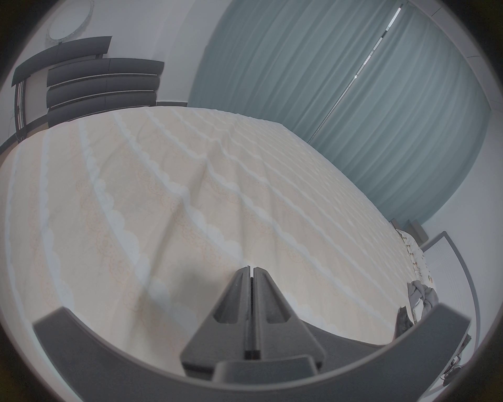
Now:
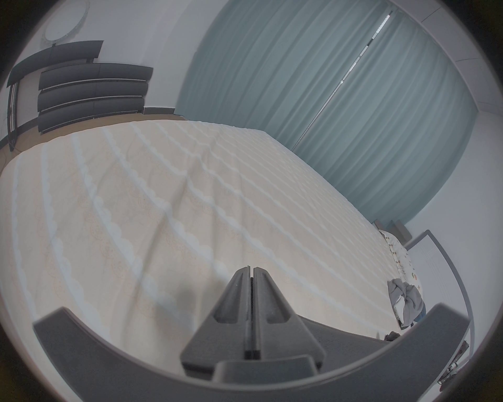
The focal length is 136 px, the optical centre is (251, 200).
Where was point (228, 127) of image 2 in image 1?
[245, 117]
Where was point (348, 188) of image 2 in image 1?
[366, 184]
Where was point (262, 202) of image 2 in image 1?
[290, 193]
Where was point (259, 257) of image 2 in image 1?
[293, 255]
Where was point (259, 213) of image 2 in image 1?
[288, 204]
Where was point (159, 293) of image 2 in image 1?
[172, 304]
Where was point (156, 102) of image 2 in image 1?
[168, 97]
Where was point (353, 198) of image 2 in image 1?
[371, 195]
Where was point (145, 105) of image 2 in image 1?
[157, 99]
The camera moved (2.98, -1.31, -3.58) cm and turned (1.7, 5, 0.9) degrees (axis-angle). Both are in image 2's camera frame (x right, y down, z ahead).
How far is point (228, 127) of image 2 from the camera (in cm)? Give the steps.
In image 1: (245, 117)
Lens distortion: too large to triangulate
Depth ≈ 65.9 cm
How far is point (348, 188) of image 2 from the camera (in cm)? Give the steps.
In image 1: (366, 184)
Lens distortion: too large to triangulate
Depth ≈ 123.1 cm
